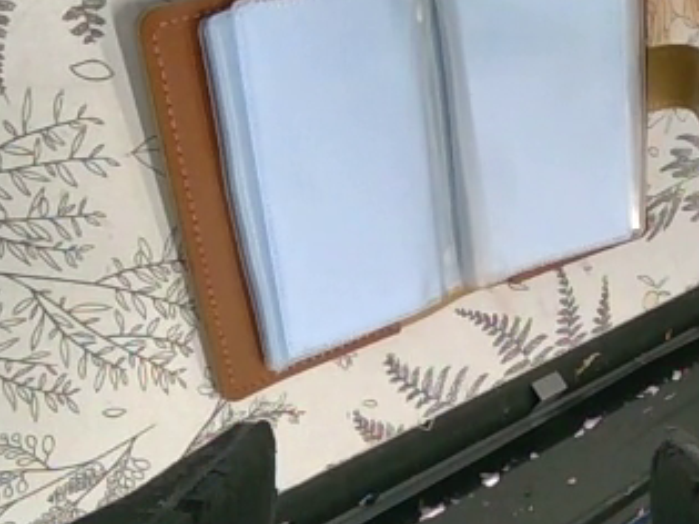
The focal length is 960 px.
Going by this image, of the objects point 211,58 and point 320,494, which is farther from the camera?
point 320,494

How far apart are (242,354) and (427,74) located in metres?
0.091

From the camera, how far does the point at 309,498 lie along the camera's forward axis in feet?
0.958

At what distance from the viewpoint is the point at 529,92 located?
281 millimetres

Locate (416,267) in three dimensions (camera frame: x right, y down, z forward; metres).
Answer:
(0.020, 0.002, 0.280)

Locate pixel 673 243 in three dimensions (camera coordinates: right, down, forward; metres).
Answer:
(0.125, -0.007, 0.357)

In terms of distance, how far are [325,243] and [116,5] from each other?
76 mm

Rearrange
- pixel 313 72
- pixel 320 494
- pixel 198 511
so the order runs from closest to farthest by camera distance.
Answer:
pixel 198 511
pixel 313 72
pixel 320 494

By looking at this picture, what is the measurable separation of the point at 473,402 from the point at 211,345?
10.4cm

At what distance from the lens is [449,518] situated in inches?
12.74

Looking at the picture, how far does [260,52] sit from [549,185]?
0.341 feet

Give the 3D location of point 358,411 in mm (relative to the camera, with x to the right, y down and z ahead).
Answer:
(3, 46, 292)

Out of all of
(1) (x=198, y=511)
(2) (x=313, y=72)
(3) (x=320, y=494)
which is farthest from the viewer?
(3) (x=320, y=494)

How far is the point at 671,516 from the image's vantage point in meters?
0.124

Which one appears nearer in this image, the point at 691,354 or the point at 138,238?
the point at 138,238

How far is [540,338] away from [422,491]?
0.219 feet

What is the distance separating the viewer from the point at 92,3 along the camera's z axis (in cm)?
22.4

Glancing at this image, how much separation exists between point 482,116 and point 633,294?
11.3 centimetres

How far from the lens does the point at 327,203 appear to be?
10.08 inches

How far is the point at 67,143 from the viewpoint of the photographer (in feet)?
0.750

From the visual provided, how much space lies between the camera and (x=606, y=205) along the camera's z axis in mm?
305

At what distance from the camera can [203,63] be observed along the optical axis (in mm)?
233

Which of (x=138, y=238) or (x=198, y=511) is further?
(x=138, y=238)
